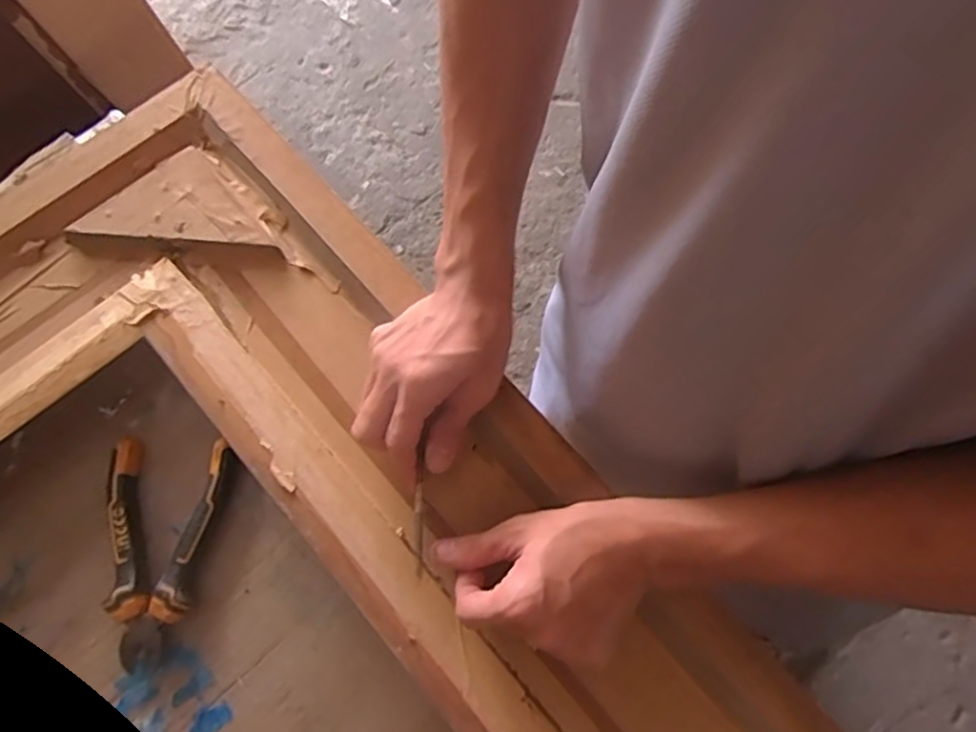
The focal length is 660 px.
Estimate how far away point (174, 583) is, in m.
0.425
